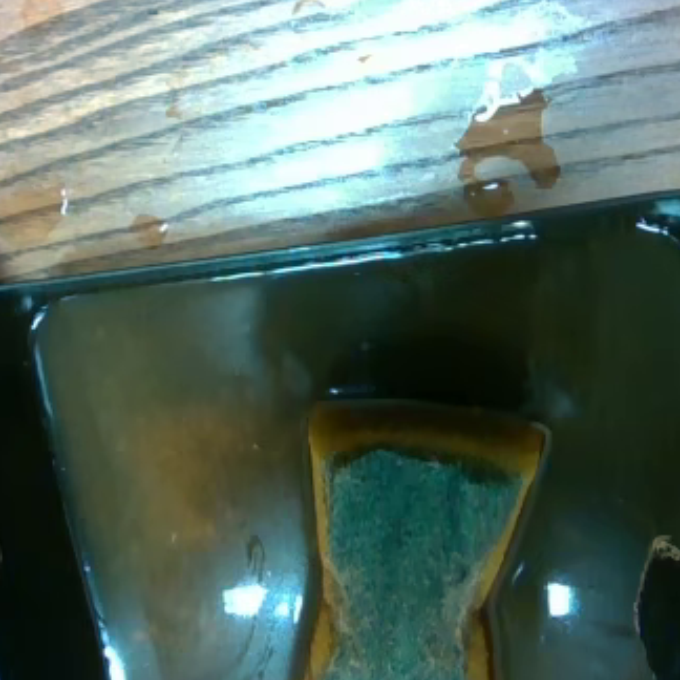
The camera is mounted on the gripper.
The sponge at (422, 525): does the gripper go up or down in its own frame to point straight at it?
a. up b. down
b.
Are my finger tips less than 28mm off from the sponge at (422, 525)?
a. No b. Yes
a.
